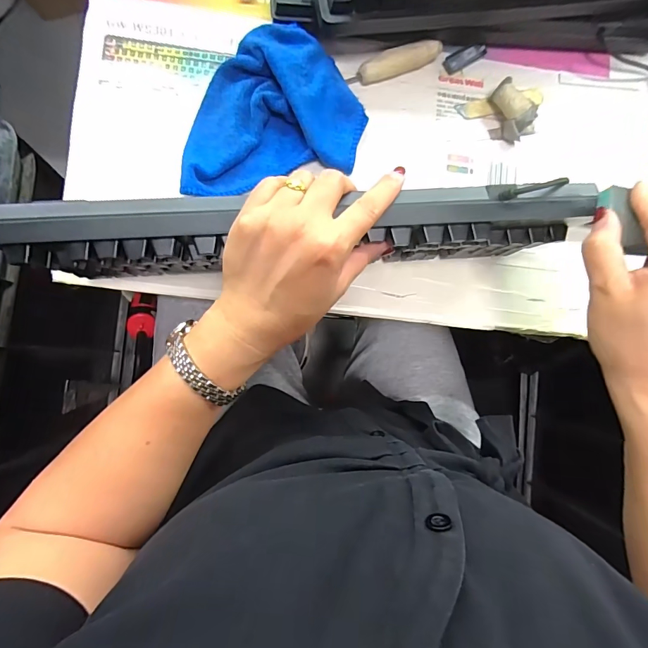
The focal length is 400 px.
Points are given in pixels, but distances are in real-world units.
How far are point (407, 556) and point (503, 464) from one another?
20.7 cm

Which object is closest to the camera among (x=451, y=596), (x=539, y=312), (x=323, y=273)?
(x=451, y=596)

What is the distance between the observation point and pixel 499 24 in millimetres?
436

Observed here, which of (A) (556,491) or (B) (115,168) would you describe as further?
(A) (556,491)

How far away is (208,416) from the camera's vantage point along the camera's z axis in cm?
27.9

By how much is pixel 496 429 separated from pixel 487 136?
0.32 meters

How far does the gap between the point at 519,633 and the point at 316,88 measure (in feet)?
1.42

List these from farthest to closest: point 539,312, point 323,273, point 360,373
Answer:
point 360,373
point 539,312
point 323,273

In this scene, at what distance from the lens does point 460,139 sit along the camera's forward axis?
1.444ft

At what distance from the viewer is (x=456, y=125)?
1.448ft

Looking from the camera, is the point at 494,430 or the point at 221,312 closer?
the point at 221,312

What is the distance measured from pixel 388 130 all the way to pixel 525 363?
0.46 m

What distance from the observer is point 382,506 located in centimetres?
21.0

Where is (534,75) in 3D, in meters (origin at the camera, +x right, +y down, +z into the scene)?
(0.240, -0.284, 0.450)

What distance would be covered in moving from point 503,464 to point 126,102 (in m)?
0.51

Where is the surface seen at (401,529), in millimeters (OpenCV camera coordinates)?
(37, 99, 191)

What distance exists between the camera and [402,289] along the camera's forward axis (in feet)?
1.38

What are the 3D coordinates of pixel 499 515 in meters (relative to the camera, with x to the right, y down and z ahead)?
(0.096, 0.105, 0.217)

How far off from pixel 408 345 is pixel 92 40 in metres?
0.50

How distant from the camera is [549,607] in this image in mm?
172

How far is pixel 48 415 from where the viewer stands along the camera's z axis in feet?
1.62

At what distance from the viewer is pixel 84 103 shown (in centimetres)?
39.9

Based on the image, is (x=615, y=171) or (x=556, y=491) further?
(x=556, y=491)
